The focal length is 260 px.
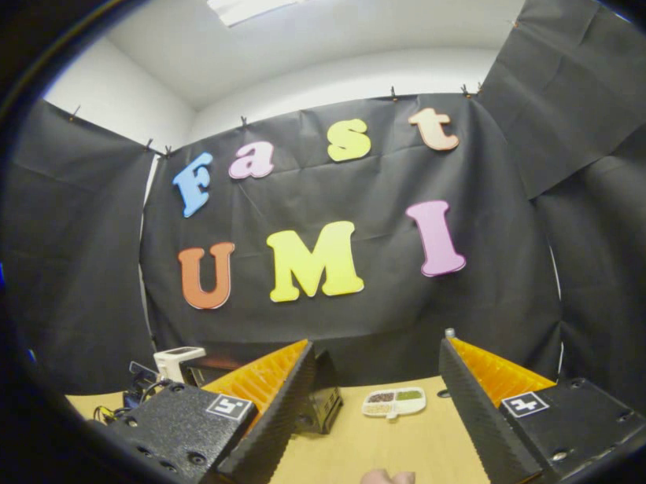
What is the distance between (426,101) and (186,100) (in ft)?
7.399

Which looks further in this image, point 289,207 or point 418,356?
point 289,207

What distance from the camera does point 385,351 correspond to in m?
0.774

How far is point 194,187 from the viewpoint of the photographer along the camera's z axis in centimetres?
120.3

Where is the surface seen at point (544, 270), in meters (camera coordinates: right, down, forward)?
(0.775, 0.119, 0.640)

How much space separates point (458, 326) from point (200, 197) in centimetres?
130.9

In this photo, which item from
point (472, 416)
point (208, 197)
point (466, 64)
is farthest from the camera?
point (466, 64)

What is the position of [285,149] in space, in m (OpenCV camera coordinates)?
(-0.194, -0.489, 1.123)

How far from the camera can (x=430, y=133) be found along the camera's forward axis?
3.086 feet

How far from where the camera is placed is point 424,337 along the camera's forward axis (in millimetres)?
751

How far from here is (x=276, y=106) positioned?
163.2cm

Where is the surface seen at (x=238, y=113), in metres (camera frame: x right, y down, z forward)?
(-0.753, -1.168, 1.749)

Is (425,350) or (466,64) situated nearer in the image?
(425,350)

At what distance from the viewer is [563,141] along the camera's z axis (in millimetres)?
467

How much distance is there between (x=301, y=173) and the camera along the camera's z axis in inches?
41.96

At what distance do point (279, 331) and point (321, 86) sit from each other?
6.019 feet

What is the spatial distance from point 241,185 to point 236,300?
58.1 cm

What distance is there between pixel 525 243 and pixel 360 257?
2.025 ft

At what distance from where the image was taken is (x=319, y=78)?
1628 millimetres

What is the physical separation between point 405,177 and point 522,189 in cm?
48.4

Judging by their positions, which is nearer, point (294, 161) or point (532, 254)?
point (532, 254)

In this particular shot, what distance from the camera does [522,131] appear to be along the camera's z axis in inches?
26.70

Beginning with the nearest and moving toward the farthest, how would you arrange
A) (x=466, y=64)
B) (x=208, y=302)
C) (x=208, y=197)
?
(x=208, y=302), (x=208, y=197), (x=466, y=64)
